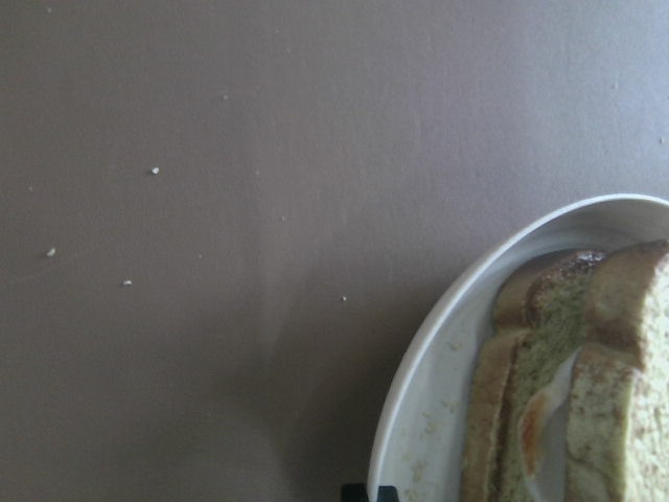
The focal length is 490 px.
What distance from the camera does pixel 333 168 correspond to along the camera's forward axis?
8.78 inches

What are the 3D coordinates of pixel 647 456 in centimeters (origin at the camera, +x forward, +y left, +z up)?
(14.5, -9.4, -6.1)

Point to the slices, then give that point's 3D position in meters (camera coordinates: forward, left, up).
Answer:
[585,397], at (0.156, -0.081, -0.047)

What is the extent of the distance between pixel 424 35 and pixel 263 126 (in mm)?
96

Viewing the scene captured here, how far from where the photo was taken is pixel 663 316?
0.155 m

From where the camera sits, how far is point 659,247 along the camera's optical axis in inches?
6.48

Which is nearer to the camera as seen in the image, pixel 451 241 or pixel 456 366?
pixel 456 366

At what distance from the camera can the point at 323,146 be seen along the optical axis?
221 mm

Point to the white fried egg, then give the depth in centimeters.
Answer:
[544,428], 16.6 centimeters

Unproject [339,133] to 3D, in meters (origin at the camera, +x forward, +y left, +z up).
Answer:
(0.224, -0.002, 0.055)

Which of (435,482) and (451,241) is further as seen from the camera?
(451,241)

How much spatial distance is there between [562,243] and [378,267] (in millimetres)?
80

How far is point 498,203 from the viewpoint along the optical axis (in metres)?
0.256

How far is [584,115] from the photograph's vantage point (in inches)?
10.94

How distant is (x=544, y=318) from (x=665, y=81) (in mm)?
215

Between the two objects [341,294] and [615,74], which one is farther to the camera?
[615,74]

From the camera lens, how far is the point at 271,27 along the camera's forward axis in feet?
0.695

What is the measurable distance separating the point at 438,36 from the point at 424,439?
190 millimetres

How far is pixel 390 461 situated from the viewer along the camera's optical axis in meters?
0.171
